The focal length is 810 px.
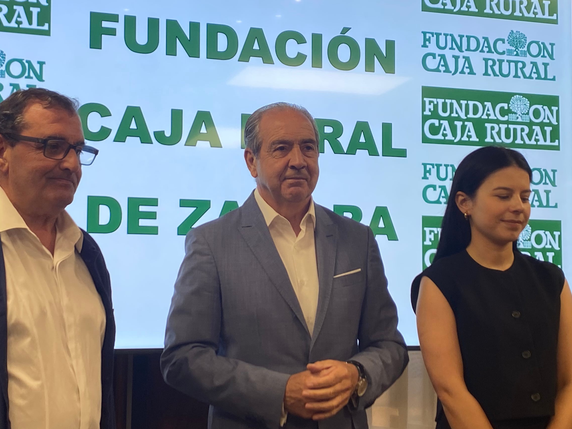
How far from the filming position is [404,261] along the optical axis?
3.08 metres

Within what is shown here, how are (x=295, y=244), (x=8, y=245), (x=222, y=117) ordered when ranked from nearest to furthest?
(x=8, y=245) → (x=295, y=244) → (x=222, y=117)

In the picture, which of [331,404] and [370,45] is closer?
[331,404]

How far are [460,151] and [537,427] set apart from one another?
1.22m

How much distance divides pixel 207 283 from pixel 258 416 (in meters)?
0.40

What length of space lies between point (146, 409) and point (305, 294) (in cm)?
81

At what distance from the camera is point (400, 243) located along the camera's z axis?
308cm

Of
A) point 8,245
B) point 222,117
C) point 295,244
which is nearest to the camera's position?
point 8,245

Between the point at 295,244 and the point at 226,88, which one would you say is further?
the point at 226,88

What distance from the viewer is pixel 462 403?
231 centimetres

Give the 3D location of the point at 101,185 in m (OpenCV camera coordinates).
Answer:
(-0.63, -0.10, 2.77)

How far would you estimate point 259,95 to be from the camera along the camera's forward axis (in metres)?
2.96

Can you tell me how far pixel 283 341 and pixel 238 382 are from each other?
0.65ft

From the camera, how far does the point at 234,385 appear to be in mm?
2165

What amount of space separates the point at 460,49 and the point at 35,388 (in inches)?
84.3

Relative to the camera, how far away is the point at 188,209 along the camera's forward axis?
2.84m

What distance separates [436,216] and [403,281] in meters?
0.29

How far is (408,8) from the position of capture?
320 centimetres

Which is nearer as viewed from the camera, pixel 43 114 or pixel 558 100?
pixel 43 114

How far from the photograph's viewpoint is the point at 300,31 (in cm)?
305

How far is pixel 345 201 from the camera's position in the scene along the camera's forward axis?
3016mm

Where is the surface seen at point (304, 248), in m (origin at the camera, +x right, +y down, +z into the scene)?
(0.05, 0.10, 2.43)

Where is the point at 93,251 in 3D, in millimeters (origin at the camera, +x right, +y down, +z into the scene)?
(-523, 100, 2191)
